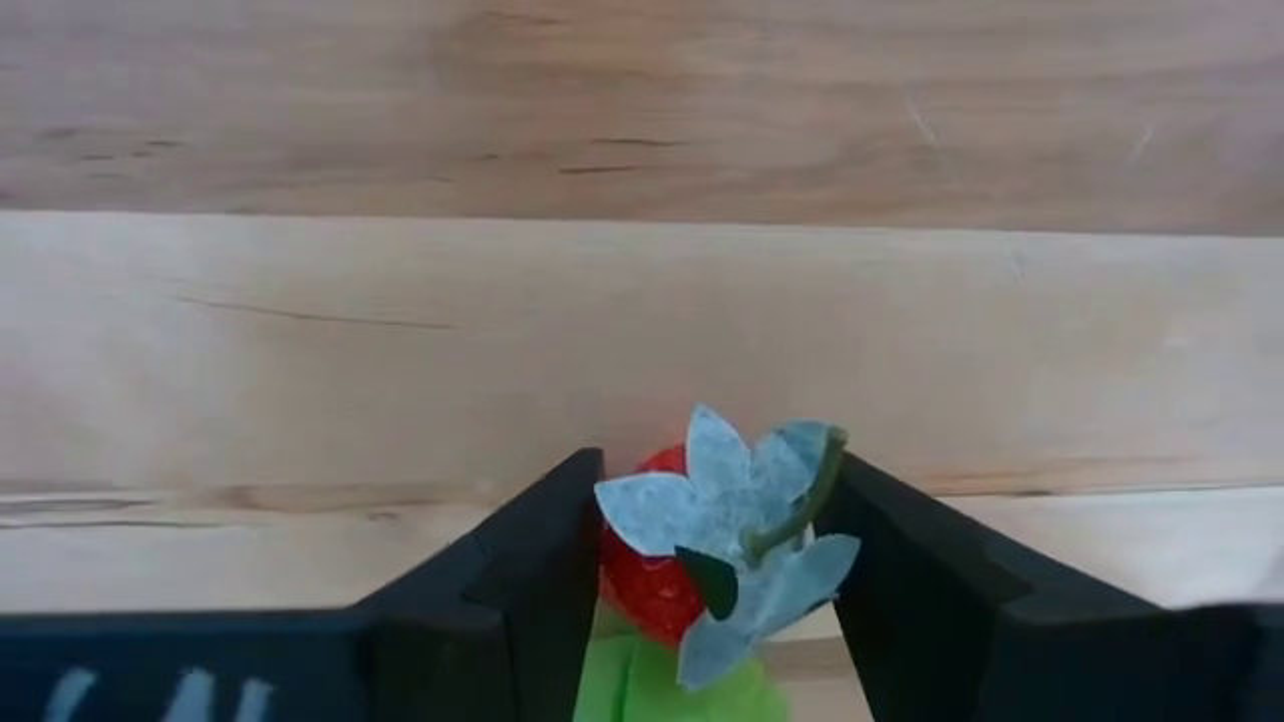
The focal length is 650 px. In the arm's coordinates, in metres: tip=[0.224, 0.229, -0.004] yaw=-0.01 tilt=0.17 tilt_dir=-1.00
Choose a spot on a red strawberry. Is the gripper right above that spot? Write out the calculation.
Red strawberry: at (647, 568)
Spot straight below the gripper: (718, 474)
Offset right in the picture ≈ -0.014 m
Offset up in the picture ≈ 0.001 m
Picture right, in the arm's axes = (cos(yaw), sin(yaw)) = (cos(-0.01), sin(-0.01)) = (1.000, -0.010)
Picture up, in the arm's axes = (-sin(yaw), cos(yaw)) = (0.010, 1.000)
Move = offset right * picture right + offset up * picture up = -0.014 * (1.000, -0.010) + 0.001 * (0.010, 1.000) = (-0.014, 0.001) m
Goal = tip + move = (0.224, 0.229) + (-0.014, 0.001) = (0.210, 0.230) m
Distance to move = sqrt((-0.014)^2 + 0.001^2) = 0.014 m
Lined up (within 0.02 m)? 0.014 < 0.02, so yes
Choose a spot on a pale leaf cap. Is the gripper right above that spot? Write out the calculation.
Pale leaf cap: at (803, 482)
Spot straight below the gripper: (718, 474)
Offset right in the picture ≈ 0.008 m
Offset up in the picture ≈ 0.011 m
Picture right, in the arm's axes = (cos(yaw), sin(yaw)) = (cos(-0.01), sin(-0.01)) = (1.000, -0.010)
Picture up, in the arm's axes = (-sin(yaw), cos(yaw)) = (0.010, 1.000)
Move = offset right * picture right + offset up * picture up = 0.008 * (1.000, -0.010) + 0.011 * (0.010, 1.000) = (0.008, 0.011) m
Goal = tip + move = (0.224, 0.229) + (0.008, 0.011) = (0.232, 0.240) m
Distance to move = sqrt(0.008^2 + 0.011^2) = 0.014 m
Lined up (within 0.02 m)? 0.014 < 0.02, so yes
